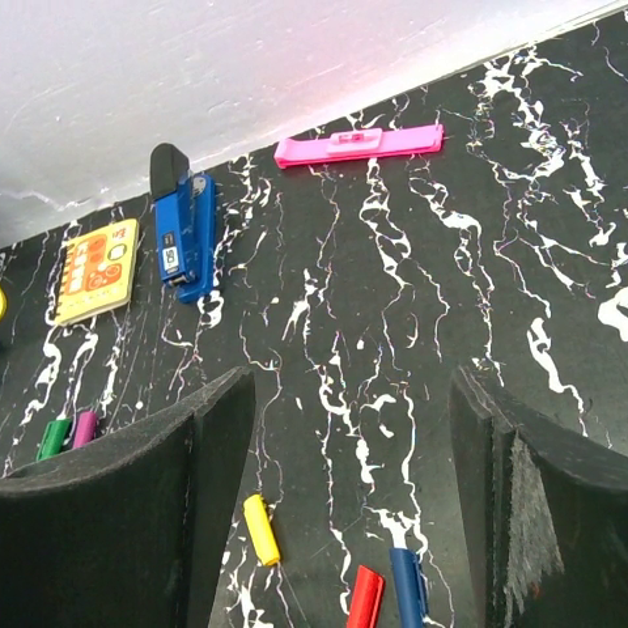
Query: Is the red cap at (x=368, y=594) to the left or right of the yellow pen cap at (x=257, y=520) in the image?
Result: right
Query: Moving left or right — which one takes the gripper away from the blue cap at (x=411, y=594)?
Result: left
